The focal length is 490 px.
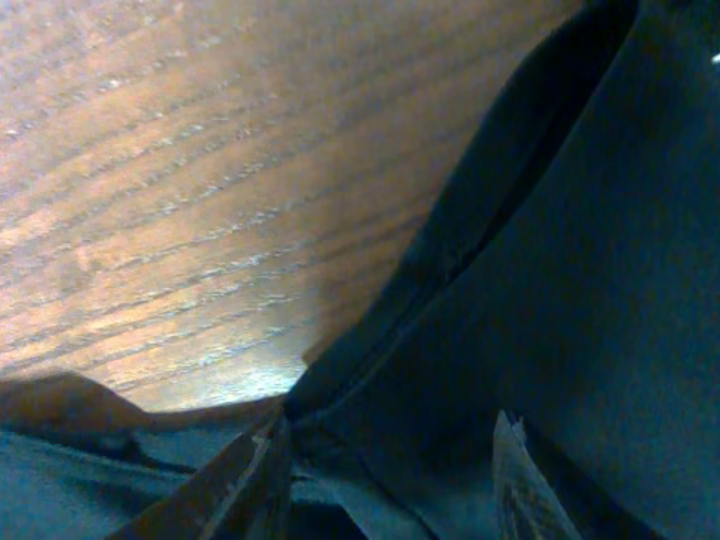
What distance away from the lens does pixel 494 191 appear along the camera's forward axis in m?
0.109

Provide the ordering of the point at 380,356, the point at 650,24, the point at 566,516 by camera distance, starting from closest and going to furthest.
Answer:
the point at 566,516 → the point at 650,24 → the point at 380,356

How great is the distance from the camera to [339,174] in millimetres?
116

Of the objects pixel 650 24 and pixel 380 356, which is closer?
pixel 650 24

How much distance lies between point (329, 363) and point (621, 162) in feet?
0.264

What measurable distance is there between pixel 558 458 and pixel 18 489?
5.37 inches

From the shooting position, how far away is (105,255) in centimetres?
12.7

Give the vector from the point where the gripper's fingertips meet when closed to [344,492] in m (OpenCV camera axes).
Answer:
(-0.010, 0.019, 0.023)

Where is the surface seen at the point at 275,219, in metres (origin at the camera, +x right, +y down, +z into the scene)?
(-0.020, -0.012, 0.120)

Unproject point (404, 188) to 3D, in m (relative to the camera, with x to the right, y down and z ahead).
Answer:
(0.011, -0.019, 0.114)

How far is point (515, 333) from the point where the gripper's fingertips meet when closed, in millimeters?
39

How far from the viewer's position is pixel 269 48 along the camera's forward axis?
116mm

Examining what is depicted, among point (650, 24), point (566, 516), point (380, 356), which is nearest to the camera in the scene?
point (566, 516)

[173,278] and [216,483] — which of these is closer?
[216,483]

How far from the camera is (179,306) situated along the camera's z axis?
0.125 metres

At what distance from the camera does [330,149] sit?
0.380ft

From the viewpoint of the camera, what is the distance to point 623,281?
104mm

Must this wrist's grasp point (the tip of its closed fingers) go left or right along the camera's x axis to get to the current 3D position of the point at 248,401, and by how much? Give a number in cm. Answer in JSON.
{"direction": "left", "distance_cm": 3.4}

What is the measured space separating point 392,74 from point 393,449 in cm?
8.9

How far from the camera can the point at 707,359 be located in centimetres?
10.1

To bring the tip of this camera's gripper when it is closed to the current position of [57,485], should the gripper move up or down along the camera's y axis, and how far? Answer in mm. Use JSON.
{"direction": "down", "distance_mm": 21}

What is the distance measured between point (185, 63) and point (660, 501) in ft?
0.496

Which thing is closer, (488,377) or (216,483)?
(216,483)

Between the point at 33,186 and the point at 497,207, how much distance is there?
4.55 inches

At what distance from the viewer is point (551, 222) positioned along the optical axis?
0.350ft

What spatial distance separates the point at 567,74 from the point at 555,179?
0.076 feet

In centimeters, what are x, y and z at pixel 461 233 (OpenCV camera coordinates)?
(2.4, -0.9, 11.1)
